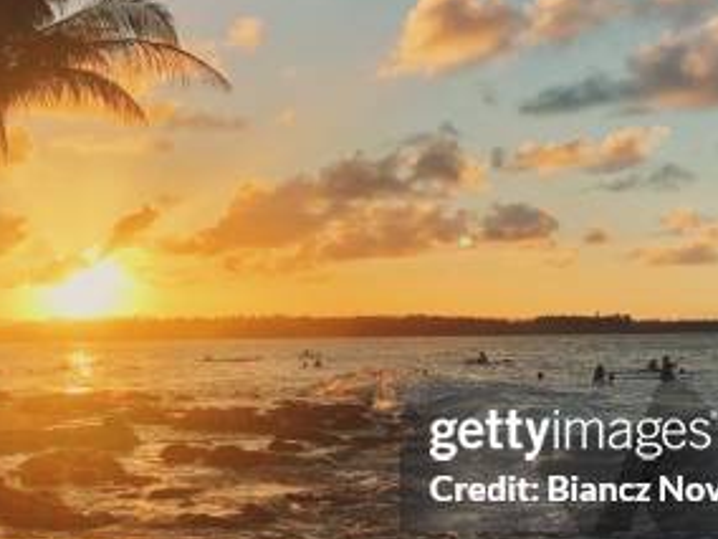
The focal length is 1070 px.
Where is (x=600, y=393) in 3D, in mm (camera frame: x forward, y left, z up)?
(45919, -9997, -5179)

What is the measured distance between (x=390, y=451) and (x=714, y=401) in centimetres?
1996

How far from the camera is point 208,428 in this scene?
28.7 meters

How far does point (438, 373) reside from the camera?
66975 mm

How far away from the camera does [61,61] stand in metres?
20.4

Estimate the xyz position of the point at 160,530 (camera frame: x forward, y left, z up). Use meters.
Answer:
(12.23, 2.30, -3.01)

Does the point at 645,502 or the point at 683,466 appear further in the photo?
the point at 683,466

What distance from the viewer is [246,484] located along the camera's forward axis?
17.3 m

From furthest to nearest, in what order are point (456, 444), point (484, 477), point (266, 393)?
point (266, 393), point (456, 444), point (484, 477)

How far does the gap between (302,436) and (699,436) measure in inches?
371

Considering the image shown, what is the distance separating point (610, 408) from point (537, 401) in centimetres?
428

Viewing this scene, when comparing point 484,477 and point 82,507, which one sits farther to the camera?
point 484,477

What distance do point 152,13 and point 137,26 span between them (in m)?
0.40

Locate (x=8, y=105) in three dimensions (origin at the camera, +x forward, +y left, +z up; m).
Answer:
(20.33, 6.84, 3.21)

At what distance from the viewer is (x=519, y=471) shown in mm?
20408

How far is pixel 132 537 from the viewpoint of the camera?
11.6 m

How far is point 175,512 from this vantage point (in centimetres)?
1373

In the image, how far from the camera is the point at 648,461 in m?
19.0

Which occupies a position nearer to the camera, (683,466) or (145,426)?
(683,466)

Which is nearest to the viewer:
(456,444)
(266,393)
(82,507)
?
(82,507)

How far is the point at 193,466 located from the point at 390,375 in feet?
138

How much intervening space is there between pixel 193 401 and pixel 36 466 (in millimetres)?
23750

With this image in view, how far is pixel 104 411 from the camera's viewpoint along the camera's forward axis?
33.2 meters
